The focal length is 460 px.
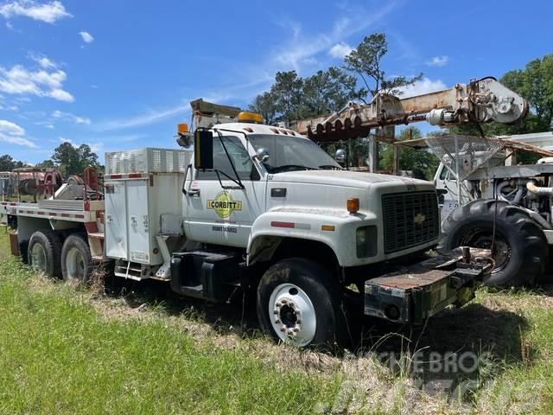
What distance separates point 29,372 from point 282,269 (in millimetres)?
2473

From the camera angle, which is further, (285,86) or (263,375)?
(285,86)

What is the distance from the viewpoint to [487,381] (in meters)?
3.89

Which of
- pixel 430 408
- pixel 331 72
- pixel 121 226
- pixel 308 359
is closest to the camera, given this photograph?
pixel 430 408

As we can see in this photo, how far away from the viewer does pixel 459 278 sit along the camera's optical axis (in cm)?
446

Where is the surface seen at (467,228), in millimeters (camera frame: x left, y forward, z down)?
(-2895, 6973, 322)

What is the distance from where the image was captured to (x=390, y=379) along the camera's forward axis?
157 inches

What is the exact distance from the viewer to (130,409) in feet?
11.3

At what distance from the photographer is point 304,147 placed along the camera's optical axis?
5.88 metres

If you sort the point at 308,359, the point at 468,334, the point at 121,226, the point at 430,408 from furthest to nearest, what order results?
1. the point at 121,226
2. the point at 468,334
3. the point at 308,359
4. the point at 430,408

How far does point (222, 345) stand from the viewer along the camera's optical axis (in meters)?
4.95

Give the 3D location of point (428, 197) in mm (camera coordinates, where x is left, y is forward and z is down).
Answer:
(-1752, 5301, -115)

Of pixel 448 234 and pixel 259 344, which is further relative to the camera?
pixel 448 234

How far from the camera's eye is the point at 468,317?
5.61 m

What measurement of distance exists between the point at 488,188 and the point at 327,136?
3.27 meters

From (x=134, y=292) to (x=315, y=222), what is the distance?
3949 millimetres

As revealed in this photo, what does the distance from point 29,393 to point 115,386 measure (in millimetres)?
653

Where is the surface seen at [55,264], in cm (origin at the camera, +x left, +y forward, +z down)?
(390, 810, 100)

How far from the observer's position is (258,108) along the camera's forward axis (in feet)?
163

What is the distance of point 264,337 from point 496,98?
17.2 ft

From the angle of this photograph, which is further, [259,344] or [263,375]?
[259,344]

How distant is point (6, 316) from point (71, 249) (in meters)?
2.16

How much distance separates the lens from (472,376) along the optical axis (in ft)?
13.3
